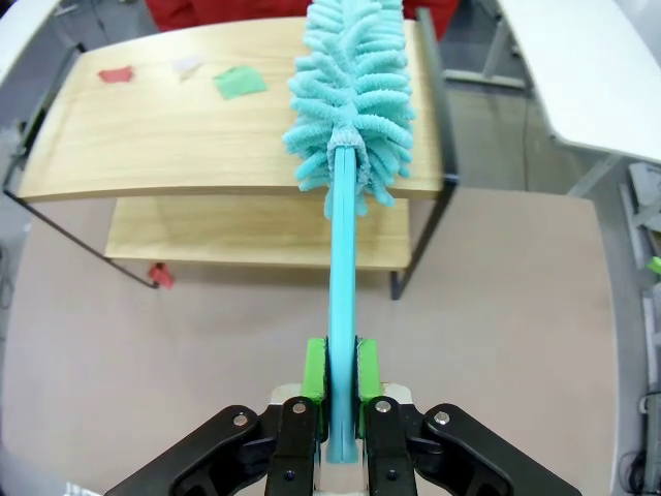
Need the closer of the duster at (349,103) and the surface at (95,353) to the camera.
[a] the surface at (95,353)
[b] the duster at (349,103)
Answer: b
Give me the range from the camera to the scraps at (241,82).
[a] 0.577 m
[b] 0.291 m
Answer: b
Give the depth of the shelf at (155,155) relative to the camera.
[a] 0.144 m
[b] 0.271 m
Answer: b
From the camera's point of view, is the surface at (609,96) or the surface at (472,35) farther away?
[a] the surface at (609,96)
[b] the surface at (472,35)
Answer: b
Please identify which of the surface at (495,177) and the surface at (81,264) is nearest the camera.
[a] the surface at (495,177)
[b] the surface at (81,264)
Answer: b
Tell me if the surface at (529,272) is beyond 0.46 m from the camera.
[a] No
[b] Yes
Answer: b
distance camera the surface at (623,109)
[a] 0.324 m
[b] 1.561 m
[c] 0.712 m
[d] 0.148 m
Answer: c
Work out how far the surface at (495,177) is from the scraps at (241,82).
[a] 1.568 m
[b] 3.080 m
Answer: a
